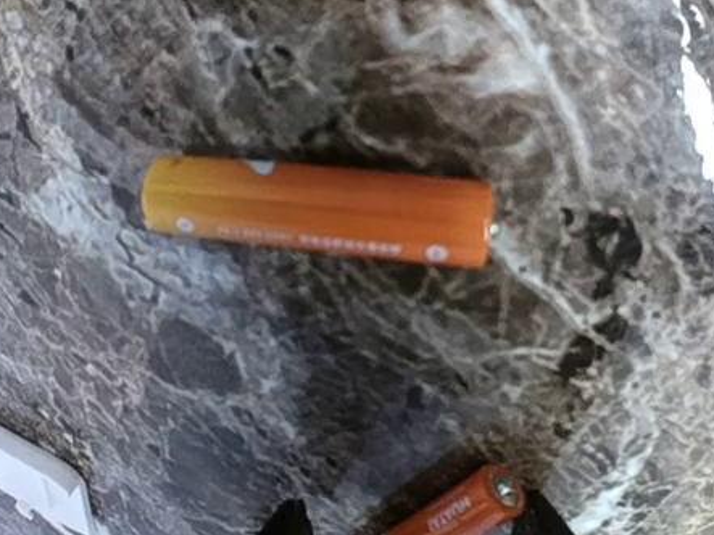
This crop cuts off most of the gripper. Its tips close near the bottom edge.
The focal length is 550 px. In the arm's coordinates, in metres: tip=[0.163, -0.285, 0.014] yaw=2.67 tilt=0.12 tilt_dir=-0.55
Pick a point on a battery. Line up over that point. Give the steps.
Battery: pixel (405, 218)
Going straight down, the gripper lands at: (414, 522)
Offset right in the image ≈ 0.000 m
Offset up in the image ≈ 0.063 m
Image right, in the arm's axes = (cos(yaw), sin(yaw)) = (cos(2.67), sin(2.67)) = (-0.891, 0.454)
Image up, in the arm's axes = (-sin(yaw), cos(yaw)) = (-0.454, -0.891)
Move = offset right · image right + offset up · image up = 0.000 · (-0.891, 0.454) + 0.063 · (-0.454, -0.891) = (-0.029, -0.056) m
New position = tip + move = (0.163, -0.285) + (-0.029, -0.056) = (0.134, -0.341) m
Distance to move = √((-0.029)² + (-0.056)²) = 0.063 m
Lined up before the move (within 0.02 m)? 0.063 ≥ 0.02, so no
